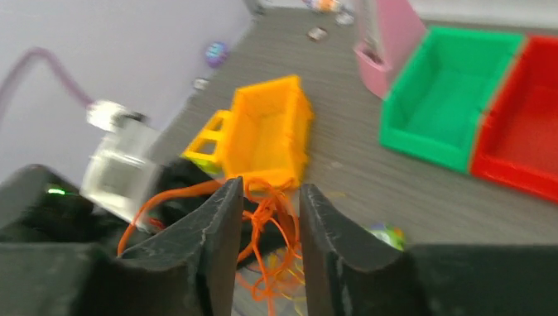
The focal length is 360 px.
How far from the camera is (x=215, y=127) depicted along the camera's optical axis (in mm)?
723

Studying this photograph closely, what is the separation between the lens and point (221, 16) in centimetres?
89.7

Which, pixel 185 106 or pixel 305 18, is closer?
pixel 305 18

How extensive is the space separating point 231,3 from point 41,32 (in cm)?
44.0

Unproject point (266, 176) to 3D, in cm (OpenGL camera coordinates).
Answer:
(-1.8, -2.8, -54.9)

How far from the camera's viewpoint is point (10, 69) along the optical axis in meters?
0.628

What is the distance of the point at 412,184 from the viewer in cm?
48.1

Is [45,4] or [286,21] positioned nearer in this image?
[45,4]

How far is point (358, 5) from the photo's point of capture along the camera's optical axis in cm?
49.8

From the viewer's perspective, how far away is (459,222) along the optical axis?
42.9 centimetres

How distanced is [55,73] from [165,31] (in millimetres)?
249

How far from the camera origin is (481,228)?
0.415m

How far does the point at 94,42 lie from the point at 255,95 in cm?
36.4

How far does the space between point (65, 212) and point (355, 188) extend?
1.207 feet

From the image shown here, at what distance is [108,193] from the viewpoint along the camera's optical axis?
0.806 feet

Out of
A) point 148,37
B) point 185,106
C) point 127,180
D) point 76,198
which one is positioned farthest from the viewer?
point 185,106

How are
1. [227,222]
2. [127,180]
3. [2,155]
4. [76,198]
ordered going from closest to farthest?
[227,222], [127,180], [76,198], [2,155]

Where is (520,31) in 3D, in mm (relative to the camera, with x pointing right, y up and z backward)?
(364, 192, -532)

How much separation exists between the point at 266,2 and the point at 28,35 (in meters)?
0.540

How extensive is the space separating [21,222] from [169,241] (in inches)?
8.99

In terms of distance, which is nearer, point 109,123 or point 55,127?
point 109,123

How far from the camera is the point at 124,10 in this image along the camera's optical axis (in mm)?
731

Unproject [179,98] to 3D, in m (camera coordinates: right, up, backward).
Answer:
(-0.249, 0.150, -0.888)
